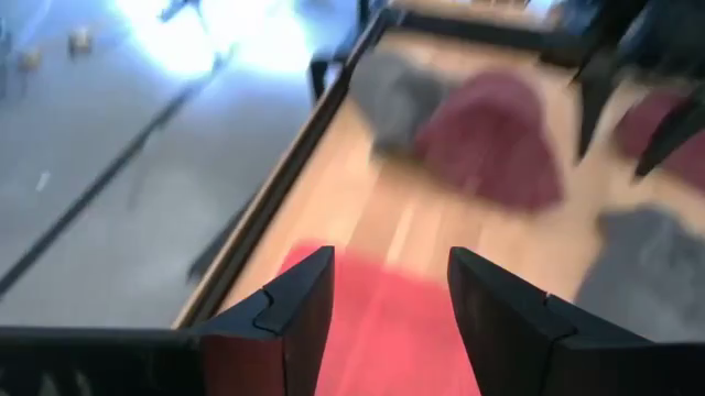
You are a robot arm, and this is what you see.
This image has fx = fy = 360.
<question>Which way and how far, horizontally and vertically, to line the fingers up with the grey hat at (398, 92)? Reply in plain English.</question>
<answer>1.8 in right and 1.1 in up, roughly.</answer>
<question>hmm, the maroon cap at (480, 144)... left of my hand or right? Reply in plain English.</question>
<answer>It's right for the maroon cap at (480, 144).</answer>
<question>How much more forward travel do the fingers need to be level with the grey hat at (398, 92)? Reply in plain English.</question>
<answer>Approximately 16.2 in.</answer>
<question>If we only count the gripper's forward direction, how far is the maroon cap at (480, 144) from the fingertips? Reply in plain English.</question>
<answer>13.1 in in the pointing direction.</answer>
